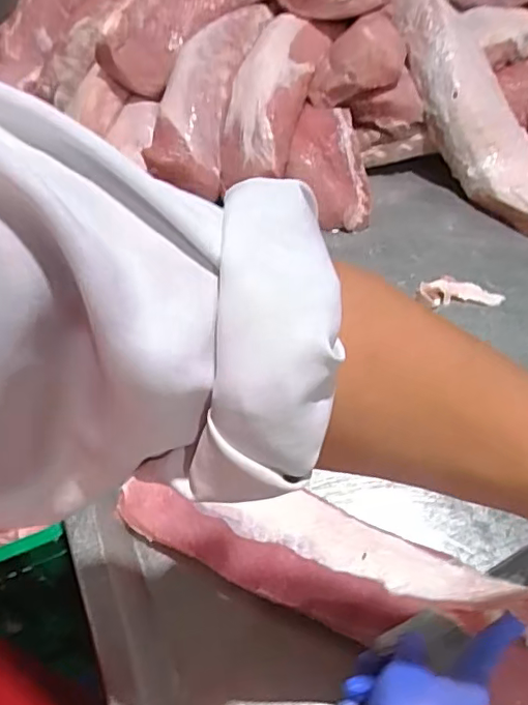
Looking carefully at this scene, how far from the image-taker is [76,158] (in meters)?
0.20

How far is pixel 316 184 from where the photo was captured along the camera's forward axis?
0.84 metres

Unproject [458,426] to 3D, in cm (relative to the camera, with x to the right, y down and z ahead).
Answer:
(7.4, 2.8, 21.9)

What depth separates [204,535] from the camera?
49.9 cm

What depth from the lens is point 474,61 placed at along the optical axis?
87.5 cm

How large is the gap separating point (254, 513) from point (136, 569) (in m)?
0.12

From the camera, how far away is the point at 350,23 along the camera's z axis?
1.03 meters

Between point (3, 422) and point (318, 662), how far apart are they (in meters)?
0.38

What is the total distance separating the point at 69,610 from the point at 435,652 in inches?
23.10

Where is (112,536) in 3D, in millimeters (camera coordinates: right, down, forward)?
(-139, 170, 534)

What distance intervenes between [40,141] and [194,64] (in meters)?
0.78

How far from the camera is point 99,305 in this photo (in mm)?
178

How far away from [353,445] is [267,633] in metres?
0.33

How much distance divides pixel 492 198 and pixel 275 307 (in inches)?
30.42

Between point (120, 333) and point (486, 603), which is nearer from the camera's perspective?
point (120, 333)

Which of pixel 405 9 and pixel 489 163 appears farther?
pixel 405 9

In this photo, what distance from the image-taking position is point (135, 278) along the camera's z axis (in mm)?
187

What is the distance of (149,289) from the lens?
0.619 feet

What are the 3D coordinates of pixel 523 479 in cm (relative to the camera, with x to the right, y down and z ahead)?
(10.4, 5.1, 22.9)

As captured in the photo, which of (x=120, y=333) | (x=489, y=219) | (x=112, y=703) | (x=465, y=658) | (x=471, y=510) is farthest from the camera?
(x=489, y=219)

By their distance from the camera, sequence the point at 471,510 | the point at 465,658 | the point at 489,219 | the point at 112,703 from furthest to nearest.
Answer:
the point at 489,219 → the point at 471,510 → the point at 112,703 → the point at 465,658

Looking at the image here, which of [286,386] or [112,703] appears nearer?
[286,386]

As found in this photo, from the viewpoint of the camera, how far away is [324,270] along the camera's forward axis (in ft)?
0.66
